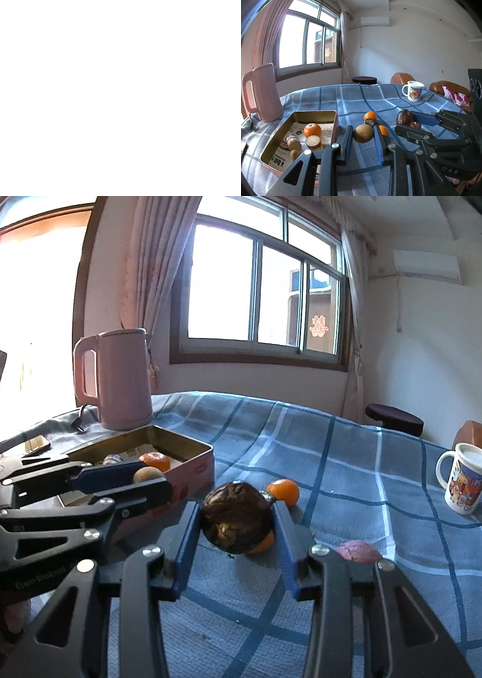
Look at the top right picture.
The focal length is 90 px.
Please verify whether the lens is less than 0.26 m from the round tan fruit near (363, 133). True or false? Answer: True
How long would a straight line from point (437, 67) to the small orange near (383, 130) be? [m] Answer: 3.000 m
Does the printed mug near (414, 91) appear deeper in the image than point (361, 30)? True or false? Answer: False
